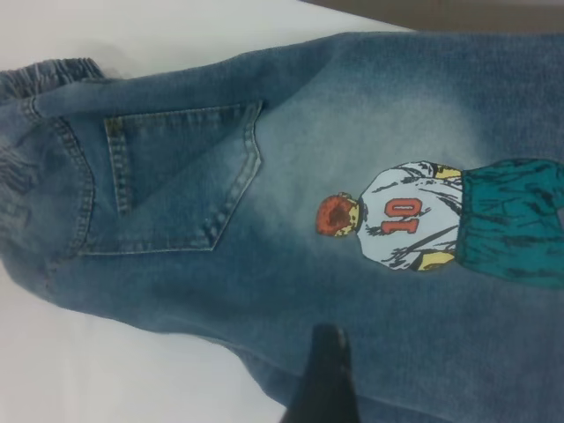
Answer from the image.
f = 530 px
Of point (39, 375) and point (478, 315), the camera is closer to point (478, 315).
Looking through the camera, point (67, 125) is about 36.8 centimeters away.
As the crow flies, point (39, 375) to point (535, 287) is 36.6 centimeters.
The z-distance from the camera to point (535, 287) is 24.8 centimeters.
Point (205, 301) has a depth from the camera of 32.2 centimeters.
